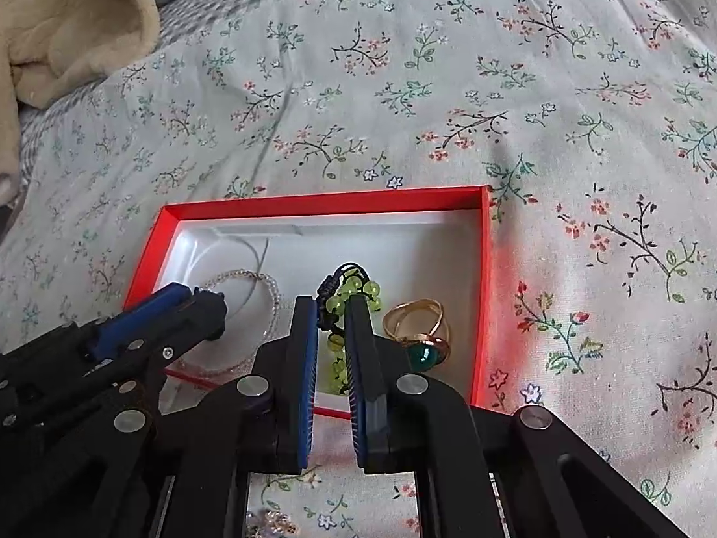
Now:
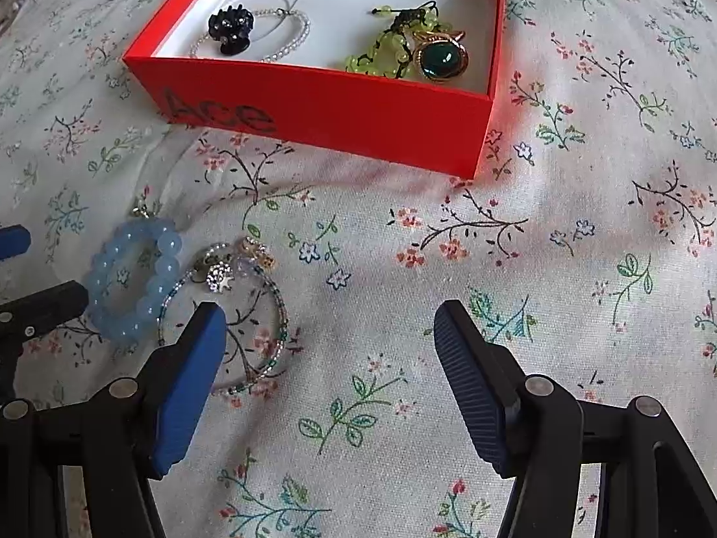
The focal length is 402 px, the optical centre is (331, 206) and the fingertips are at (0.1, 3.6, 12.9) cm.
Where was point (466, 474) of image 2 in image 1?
out of view
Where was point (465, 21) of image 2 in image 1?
[445, 269]
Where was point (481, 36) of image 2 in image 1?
[465, 289]
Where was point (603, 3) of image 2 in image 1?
[611, 126]
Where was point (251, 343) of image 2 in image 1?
out of view
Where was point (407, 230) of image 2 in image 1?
[413, 500]
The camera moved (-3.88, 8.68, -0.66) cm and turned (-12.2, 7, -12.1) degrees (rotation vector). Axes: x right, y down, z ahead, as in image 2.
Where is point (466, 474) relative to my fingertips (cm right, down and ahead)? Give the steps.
In image 1: out of view, so can't triangulate
Depth by eye: about 11.7 cm
Right of the camera: about 5.0 cm
Down from the camera: about 9.8 cm
Offset = (right, down, depth) - fingertips = (5.0, 9.8, 11.7) - (0.1, 3.6, 12.9) = (4.9, 6.2, -1.2) cm
Would closing now pinch that exact spot? no
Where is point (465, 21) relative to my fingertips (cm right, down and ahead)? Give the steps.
In image 1: (445, 269)
Lens distortion: too large to triangulate
Depth by eye: about 16.6 cm
Right of the camera: about 6.3 cm
Down from the camera: about -8.7 cm
Offset = (right, down, depth) - fingertips = (6.3, -8.7, 16.6) - (0.1, 3.6, 12.9) = (6.2, -12.3, 3.7) cm
Would closing now pinch that exact spot? no
